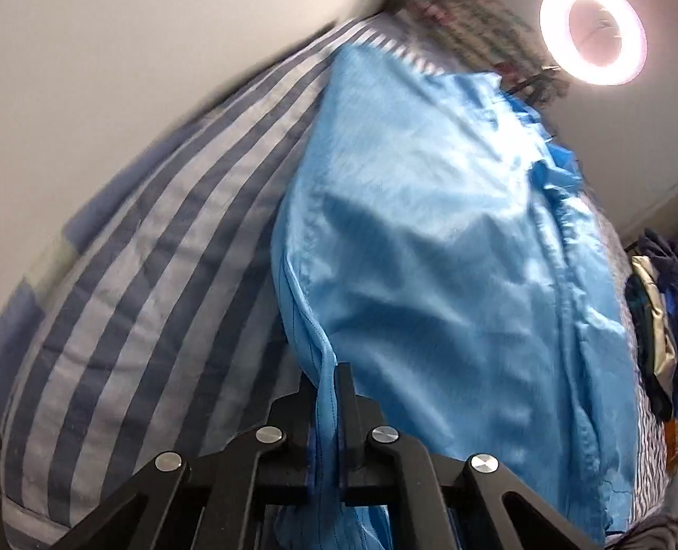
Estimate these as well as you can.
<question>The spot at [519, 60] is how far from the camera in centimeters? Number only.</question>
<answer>89.1</answer>
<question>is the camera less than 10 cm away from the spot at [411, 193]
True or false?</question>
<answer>False.</answer>
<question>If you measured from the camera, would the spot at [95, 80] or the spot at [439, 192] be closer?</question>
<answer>spot at [95, 80]</answer>
